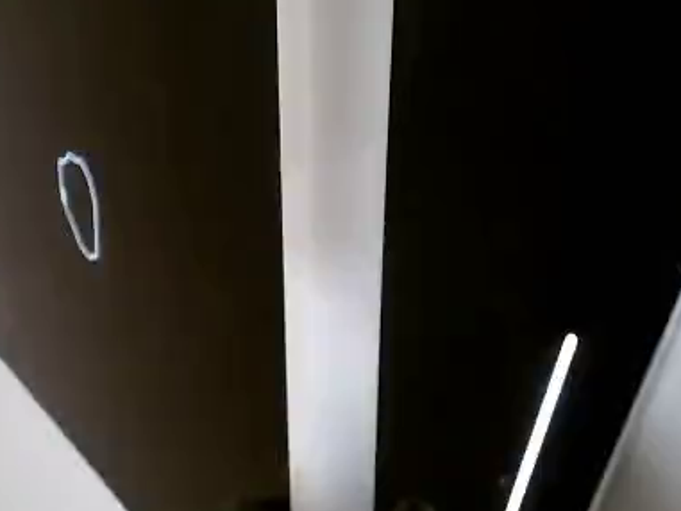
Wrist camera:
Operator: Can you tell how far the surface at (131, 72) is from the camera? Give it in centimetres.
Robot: 14.9 centimetres
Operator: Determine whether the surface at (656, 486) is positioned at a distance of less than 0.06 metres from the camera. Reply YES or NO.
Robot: NO
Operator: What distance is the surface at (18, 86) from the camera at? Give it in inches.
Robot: 7.7 inches
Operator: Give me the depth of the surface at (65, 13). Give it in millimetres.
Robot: 163 millimetres
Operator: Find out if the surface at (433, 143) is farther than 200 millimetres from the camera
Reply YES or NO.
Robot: NO
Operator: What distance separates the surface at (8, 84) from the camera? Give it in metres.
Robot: 0.199 metres
